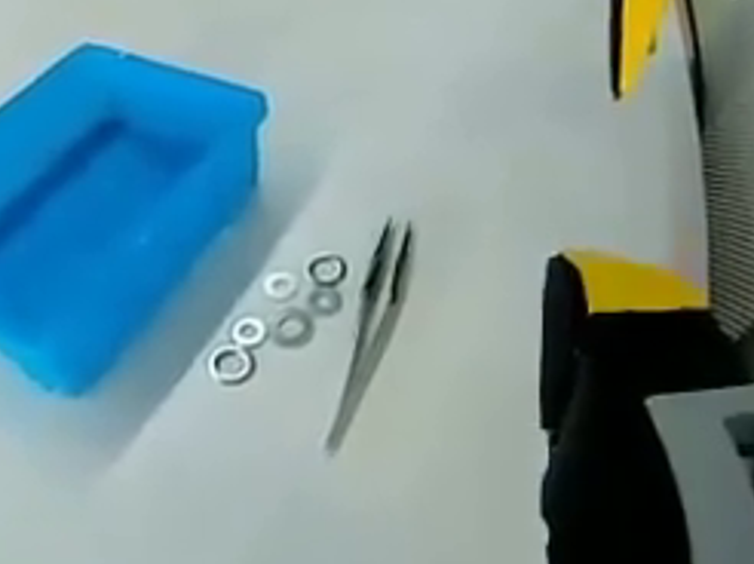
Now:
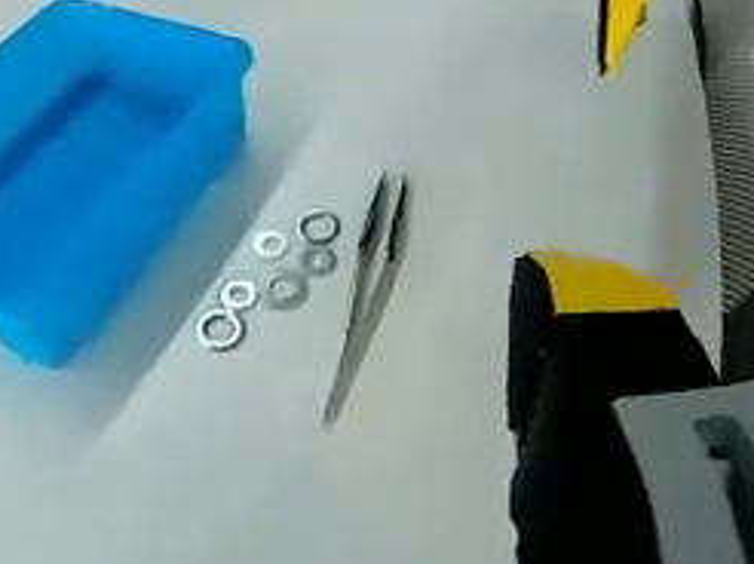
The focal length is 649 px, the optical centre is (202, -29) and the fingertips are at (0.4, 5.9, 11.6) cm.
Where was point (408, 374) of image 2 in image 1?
[409, 406]
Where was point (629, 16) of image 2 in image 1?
[642, 44]
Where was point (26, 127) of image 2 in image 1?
[47, 168]
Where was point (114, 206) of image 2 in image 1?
[133, 250]
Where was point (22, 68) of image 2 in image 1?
[44, 112]
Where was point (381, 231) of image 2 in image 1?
[385, 274]
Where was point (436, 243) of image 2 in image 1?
[438, 284]
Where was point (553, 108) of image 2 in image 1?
[559, 148]
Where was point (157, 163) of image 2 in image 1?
[172, 207]
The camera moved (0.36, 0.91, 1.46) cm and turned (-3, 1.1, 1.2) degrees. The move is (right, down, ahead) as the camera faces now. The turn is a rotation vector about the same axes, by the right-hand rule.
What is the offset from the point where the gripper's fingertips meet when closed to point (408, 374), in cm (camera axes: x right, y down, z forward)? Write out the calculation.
Match in image 1: (409, 406)
Lens distortion: too large to triangulate
Estimated depth ≈ 19.2 cm
Right of the camera ≈ 7.4 cm
Down from the camera ≈ 14.5 cm
From the fingertips = (right, down, depth) - fingertips = (7.4, 14.5, 19.2) - (0.4, 5.9, 11.6) = (7.0, 8.6, 7.6) cm
Between the fingers? no
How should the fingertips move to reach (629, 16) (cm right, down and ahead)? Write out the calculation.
Match in image 1: (642, 44)
Lens distortion: too large to triangulate
Estimated depth ≈ 18.1 cm
Right of the camera ≈ 14.1 cm
Down from the camera ≈ 1.5 cm
From the fingertips = (right, down, depth) - fingertips = (14.1, 1.5, 18.1) - (0.4, 5.9, 11.6) = (13.7, -4.4, 6.5) cm
Between the fingers? no
